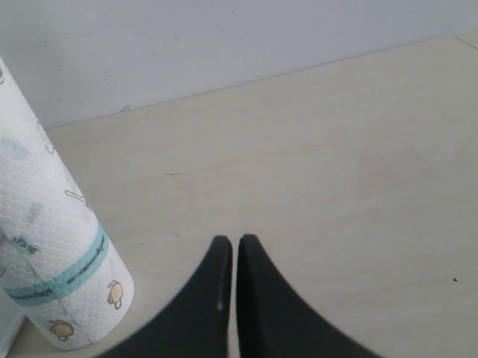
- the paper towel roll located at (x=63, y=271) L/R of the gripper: Left
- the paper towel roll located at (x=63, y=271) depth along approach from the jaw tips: 12.5 cm
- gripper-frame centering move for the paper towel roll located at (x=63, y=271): Left 12.4 cm / down 9.6 cm
